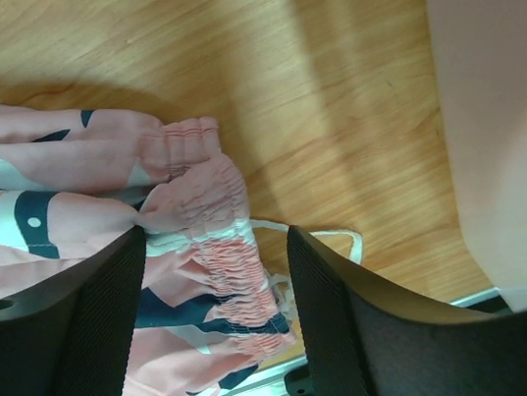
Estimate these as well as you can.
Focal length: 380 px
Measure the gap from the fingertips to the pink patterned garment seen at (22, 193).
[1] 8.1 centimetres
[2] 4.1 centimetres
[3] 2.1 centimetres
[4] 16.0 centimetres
[1] 8.1 centimetres
